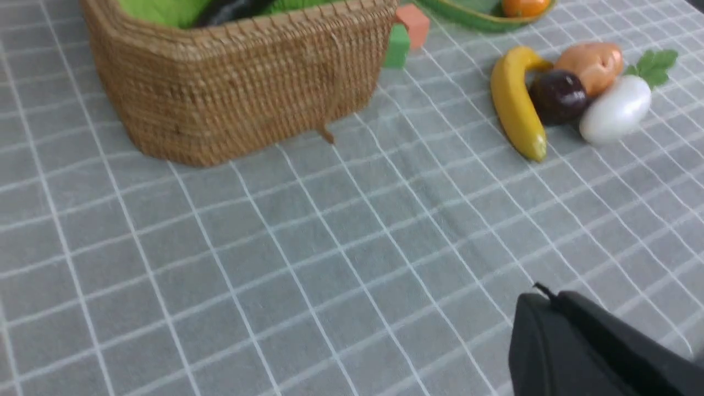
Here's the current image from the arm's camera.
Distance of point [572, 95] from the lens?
57 cm
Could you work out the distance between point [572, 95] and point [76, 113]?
51 cm
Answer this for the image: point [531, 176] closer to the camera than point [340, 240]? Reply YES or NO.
NO
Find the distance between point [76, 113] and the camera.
45 cm
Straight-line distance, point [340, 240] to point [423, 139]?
18 cm
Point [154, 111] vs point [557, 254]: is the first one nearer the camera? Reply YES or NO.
YES
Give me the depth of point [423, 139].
55 cm
